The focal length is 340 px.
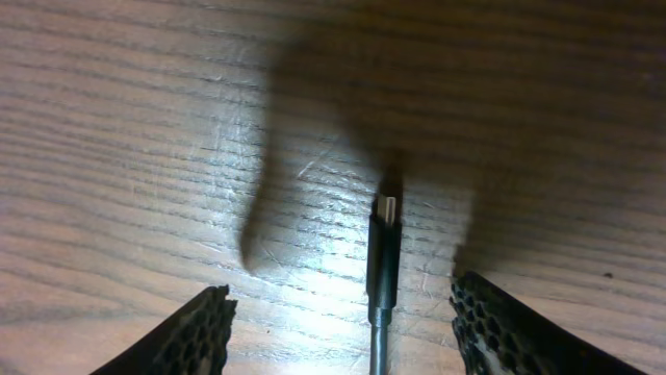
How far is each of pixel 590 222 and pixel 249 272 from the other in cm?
9.6

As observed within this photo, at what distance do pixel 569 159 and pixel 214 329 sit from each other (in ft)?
0.332

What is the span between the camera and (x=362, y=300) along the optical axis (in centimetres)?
10.6

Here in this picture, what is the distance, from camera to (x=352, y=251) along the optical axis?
9.9 centimetres

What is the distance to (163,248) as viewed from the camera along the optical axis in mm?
107

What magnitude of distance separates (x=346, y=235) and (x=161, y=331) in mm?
50

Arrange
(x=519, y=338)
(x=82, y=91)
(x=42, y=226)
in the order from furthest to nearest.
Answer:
(x=42, y=226), (x=82, y=91), (x=519, y=338)

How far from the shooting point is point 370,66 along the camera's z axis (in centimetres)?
7.6

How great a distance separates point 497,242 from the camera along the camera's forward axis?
9.1 centimetres

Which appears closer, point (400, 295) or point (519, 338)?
point (519, 338)

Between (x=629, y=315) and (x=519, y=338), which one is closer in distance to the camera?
(x=519, y=338)

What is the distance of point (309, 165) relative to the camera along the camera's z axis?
0.088 metres

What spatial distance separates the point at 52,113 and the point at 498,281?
5.24 inches

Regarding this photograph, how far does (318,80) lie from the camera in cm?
7.9

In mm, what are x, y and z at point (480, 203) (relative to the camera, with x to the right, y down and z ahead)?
(39, 5, 87)

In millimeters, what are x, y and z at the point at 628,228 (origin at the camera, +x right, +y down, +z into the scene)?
(76, 11, 85)

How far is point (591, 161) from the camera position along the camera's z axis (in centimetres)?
7.9

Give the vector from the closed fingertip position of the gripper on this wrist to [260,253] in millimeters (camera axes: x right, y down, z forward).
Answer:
(-21, -14, 8)

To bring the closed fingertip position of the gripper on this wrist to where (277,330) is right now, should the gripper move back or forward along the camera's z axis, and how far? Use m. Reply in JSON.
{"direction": "forward", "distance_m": 0.022}

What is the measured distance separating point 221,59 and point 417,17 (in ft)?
0.149

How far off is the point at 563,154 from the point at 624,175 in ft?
0.051

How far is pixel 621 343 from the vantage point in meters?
0.100

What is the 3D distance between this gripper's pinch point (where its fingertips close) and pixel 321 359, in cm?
3.8

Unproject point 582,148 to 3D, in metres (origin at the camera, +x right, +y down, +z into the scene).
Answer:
(0.059, -0.009, 0.078)

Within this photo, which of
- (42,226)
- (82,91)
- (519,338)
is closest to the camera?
(519,338)

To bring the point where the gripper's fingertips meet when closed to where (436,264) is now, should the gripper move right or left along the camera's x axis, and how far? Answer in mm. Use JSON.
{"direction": "right", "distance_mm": 31}

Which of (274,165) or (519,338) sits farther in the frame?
(274,165)
